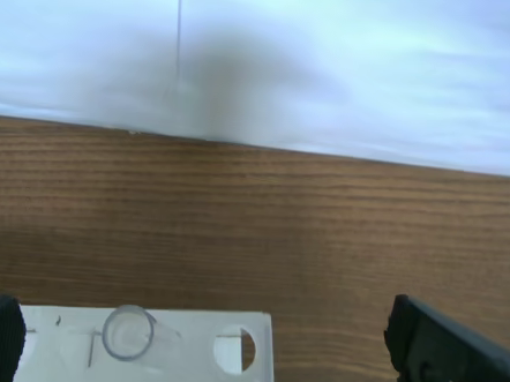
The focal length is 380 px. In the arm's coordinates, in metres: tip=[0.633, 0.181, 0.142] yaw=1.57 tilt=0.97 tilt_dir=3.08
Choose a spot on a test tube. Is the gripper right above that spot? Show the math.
Test tube: at (152, 350)
Going straight down, the gripper lands at: (191, 345)
Error right in the image ≈ -0.015 m
Error up in the image ≈ -0.003 m
Image right, in the arm's axes = (cos(yaw), sin(yaw)) = (cos(1.57), sin(1.57)) = (0.001, 1.000)
Image up, in the arm's axes = (-sin(yaw), cos(yaw)) = (-1.000, 0.001)
Move = error right × image right + error up × image up = -0.015 × (0.001, 1.000) + (-0.003) × (-1.000, 0.001) = (0.003, -0.015) m
New position = tip + move = (0.633, 0.181) + (0.003, -0.015) = (0.636, 0.166) m
Length of the move = √(0.003² + (-0.015)²) = 0.015 m
Lined up (within 0.02 m)? 0.015 < 0.02, so yes
